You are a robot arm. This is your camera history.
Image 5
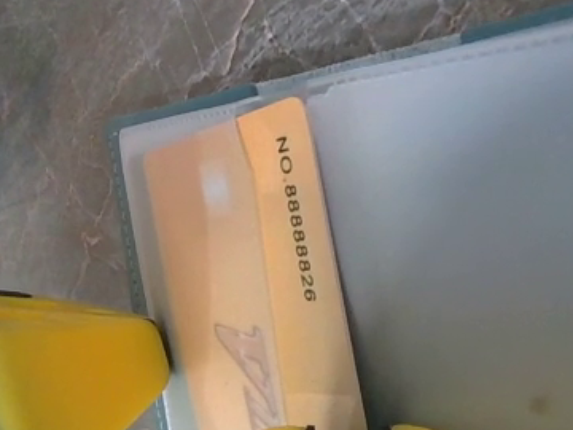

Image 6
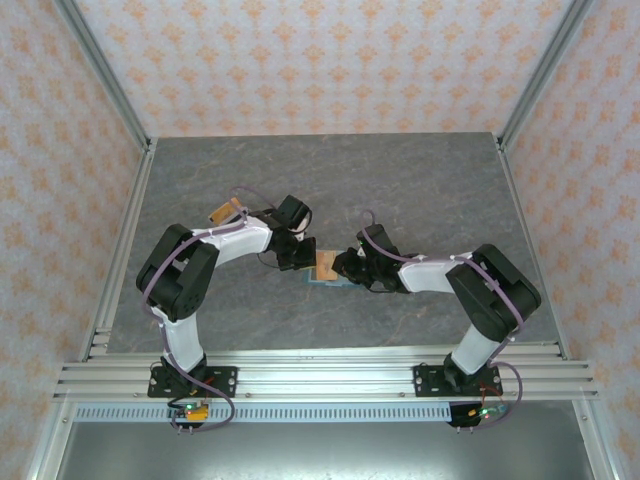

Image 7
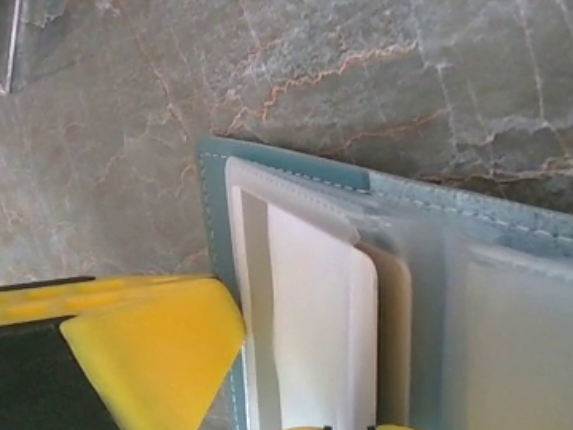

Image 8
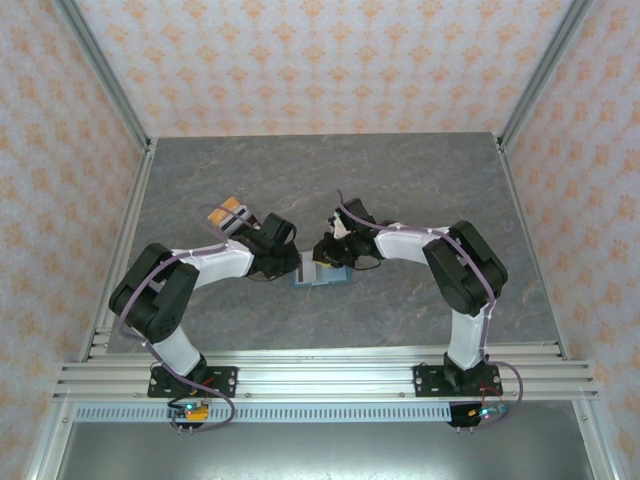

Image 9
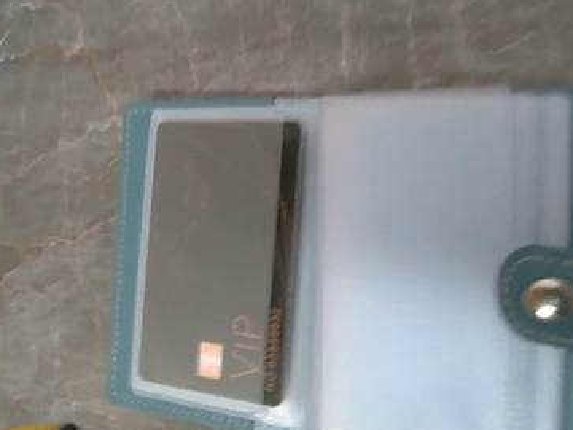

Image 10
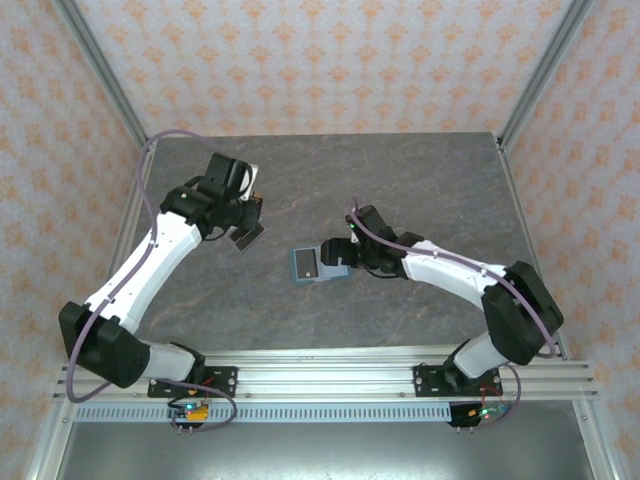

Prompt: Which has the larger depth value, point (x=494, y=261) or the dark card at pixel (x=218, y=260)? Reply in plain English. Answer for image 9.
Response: I'd go with the dark card at pixel (x=218, y=260).

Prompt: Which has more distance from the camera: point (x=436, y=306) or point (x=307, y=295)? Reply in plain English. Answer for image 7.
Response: Point (x=307, y=295) is farther.

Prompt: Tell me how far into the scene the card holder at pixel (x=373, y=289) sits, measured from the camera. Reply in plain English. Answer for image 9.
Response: Somewhere near 170 mm.

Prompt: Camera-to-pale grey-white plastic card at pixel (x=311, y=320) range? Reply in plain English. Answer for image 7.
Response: Close to 114 mm.

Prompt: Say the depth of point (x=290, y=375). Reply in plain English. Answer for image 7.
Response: Point (x=290, y=375) sits about 125 mm away.

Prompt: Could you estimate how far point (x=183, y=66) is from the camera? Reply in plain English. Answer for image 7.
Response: Roughly 144 mm from the viewpoint.

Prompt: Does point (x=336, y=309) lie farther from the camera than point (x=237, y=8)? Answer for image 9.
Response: No.

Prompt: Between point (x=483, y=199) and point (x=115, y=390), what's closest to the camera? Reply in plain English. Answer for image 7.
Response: The closer one is point (x=483, y=199).

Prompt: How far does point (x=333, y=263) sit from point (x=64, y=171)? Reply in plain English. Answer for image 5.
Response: That's roughly 124 mm.

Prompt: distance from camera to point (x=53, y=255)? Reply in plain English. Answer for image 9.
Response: Around 248 mm.

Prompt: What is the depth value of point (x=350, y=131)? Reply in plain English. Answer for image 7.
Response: Depth: 108 mm.

